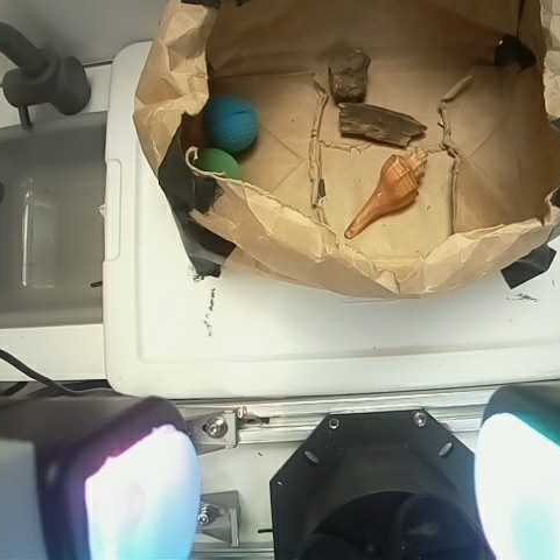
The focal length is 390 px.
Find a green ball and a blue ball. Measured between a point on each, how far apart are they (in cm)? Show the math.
Green ball: pixel (212, 160), depth ≈ 26.9 cm
Blue ball: pixel (231, 127), depth ≈ 27.5 cm
Gap in the image plane ≈ 2.8 cm
Depth gap = 27.5 − 26.9 = 0.6 cm
Distance = √(gap in the image plane² + depth gap²) = √(2.8² + 0.6²) = 2.9 cm
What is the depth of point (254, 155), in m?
0.301
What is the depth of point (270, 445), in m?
0.283
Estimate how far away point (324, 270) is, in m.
0.174
